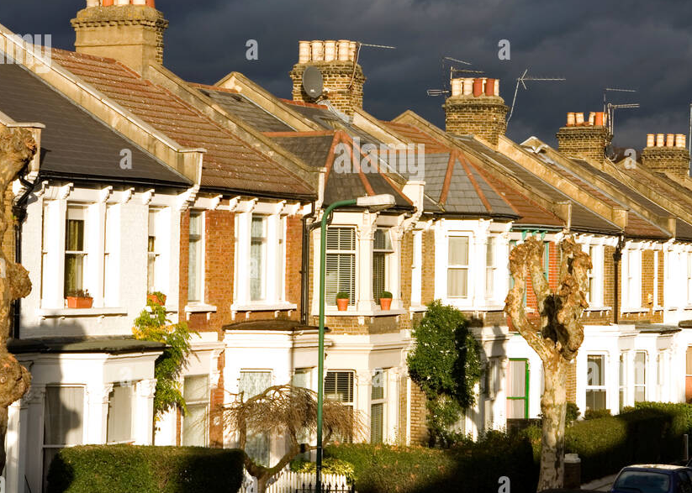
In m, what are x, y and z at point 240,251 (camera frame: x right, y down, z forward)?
(-2.28, 0.11, 29.60)

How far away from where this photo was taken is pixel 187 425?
1107 inches

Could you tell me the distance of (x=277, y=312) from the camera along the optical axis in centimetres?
3068

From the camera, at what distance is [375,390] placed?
109ft

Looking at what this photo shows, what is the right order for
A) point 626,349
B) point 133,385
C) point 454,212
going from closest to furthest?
point 133,385, point 454,212, point 626,349

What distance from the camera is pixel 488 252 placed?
38225mm

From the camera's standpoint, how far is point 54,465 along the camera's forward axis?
918 inches

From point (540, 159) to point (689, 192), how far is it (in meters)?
17.9

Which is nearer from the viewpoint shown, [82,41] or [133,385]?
[133,385]

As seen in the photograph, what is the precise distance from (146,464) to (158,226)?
232 inches

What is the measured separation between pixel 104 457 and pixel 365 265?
10.5 metres

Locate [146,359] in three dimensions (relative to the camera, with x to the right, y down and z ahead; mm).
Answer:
(-3664, 2085, 25248)

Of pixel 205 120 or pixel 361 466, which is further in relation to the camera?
pixel 205 120

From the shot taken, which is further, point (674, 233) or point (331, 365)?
point (674, 233)

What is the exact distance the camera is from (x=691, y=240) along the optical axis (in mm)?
52837

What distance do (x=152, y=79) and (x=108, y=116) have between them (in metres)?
6.03

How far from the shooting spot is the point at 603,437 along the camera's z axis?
121 feet

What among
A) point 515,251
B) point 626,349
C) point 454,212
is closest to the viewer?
point 515,251

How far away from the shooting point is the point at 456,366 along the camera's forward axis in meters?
35.3

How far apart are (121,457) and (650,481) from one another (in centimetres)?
1082

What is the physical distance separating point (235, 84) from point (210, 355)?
42.6ft

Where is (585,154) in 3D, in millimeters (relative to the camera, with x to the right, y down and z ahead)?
(10514, -4017, 59438)

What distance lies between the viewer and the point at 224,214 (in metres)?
29.1
